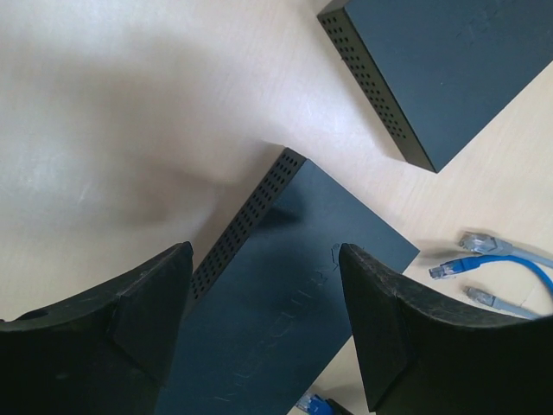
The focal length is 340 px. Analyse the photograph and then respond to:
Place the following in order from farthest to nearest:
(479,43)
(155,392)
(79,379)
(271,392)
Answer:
1. (271,392)
2. (479,43)
3. (155,392)
4. (79,379)

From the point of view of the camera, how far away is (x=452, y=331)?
53mm

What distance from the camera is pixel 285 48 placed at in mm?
154

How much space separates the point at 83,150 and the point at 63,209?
29 millimetres

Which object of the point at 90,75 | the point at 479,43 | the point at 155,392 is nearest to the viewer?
the point at 155,392

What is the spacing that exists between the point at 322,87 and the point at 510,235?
0.669 ft

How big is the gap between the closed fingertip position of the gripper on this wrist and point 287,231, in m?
0.02

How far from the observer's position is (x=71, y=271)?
159 millimetres

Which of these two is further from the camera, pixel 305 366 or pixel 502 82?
pixel 305 366

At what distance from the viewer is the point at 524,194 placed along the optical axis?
0.25 metres

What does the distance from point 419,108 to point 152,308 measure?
0.474 ft

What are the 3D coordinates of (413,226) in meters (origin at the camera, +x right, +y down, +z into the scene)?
(0.089, 0.010, 0.224)

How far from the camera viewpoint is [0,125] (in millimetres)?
129

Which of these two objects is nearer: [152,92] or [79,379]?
[79,379]

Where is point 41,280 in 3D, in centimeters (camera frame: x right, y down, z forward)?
(-11.1, 3.2, 15.6)

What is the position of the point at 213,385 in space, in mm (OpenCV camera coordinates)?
(-35, 94, 183)

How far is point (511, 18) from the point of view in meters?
0.16

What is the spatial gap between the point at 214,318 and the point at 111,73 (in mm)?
118

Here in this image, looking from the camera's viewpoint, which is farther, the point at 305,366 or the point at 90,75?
the point at 305,366

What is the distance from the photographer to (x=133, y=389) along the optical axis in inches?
3.51

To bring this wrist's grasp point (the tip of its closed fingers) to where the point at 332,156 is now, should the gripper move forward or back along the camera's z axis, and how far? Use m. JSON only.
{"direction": "forward", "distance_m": 0.034}

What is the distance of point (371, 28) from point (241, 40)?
0.06 metres

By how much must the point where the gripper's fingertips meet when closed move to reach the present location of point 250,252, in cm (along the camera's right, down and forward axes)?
(-0.8, 0.2, 0.9)

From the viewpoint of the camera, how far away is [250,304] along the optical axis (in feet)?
0.56

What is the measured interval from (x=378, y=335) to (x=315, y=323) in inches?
4.09

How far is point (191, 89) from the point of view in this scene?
0.483ft

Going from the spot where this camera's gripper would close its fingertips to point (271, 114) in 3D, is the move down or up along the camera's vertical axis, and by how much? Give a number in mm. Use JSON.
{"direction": "up", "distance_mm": 63}
